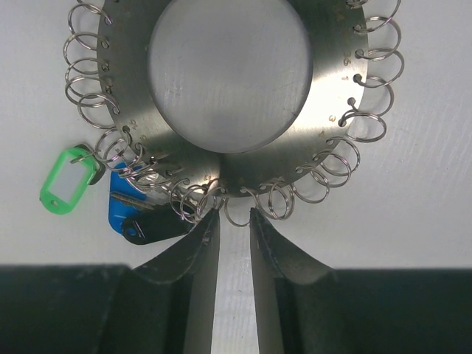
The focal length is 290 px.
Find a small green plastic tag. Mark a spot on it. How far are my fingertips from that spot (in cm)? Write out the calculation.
Where the fingertips would meet: pixel (234, 215), depth ≈ 14.9 cm
Small green plastic tag: pixel (68, 181), depth ≈ 17.8 cm
Forward = object depth - fingertip depth = 17.8 - 14.9 = 2.9 cm
Right of the fingertips ≈ -10.4 cm
Down from the fingertips ≈ -1.8 cm
Total distance = √(forward² + right² + down²) = √(2.9² + (-10.4)² + (-1.8)²) = 10.9 cm
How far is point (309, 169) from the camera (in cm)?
16.6
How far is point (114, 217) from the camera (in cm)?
18.0
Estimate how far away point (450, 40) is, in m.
0.143
